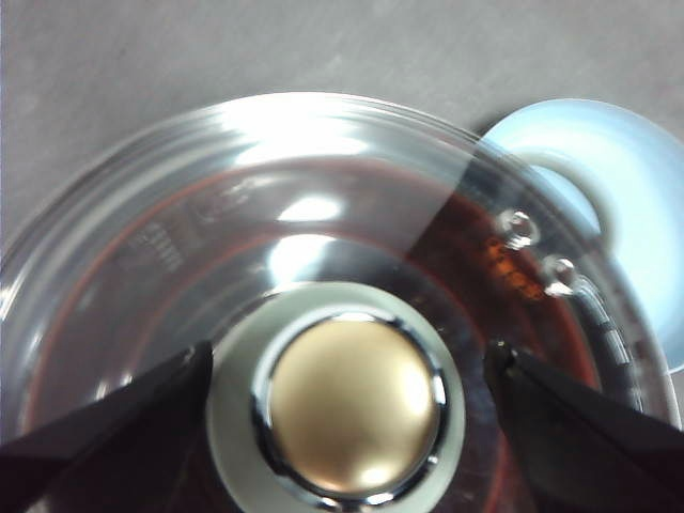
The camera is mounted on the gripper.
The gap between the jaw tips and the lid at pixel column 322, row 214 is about 10 cm.
